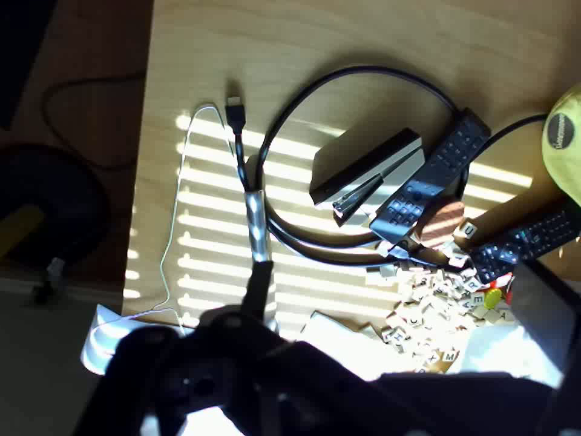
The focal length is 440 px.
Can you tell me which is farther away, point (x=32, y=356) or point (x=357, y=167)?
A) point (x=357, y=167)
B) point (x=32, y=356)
B
